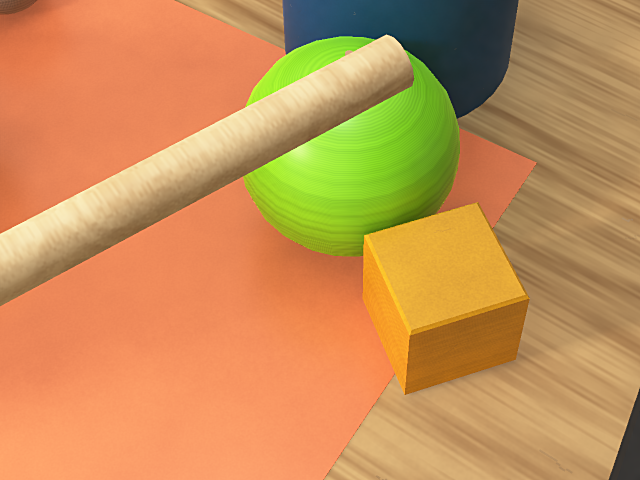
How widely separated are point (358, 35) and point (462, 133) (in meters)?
0.062

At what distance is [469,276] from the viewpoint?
1.219 feet

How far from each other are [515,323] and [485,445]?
40 mm

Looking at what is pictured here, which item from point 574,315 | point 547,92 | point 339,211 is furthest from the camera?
point 547,92

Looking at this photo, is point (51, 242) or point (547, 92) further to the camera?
point (547, 92)

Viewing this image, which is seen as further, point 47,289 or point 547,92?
point 547,92

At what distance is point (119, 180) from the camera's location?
0.619ft

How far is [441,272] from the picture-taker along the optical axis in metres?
0.373

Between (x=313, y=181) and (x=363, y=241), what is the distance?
2.8cm

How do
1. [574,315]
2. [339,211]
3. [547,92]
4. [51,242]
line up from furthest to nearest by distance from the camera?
[547,92] → [574,315] → [339,211] → [51,242]

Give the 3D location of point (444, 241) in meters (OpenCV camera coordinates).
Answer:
(0.039, 0.000, 0.379)

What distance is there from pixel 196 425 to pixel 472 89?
0.164m

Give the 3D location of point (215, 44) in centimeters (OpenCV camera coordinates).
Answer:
(-4.2, -7.9, 48.6)

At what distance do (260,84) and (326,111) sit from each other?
20.2 cm

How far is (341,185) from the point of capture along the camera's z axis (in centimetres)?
37.5

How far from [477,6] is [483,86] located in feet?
0.153

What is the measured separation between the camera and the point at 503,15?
0.434m

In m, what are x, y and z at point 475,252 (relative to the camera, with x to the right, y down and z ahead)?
(0.049, 0.004, 0.377)

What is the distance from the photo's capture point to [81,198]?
187 millimetres

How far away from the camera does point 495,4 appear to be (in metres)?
0.423

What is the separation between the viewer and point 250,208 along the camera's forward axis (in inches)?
17.24

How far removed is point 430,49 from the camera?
424 mm
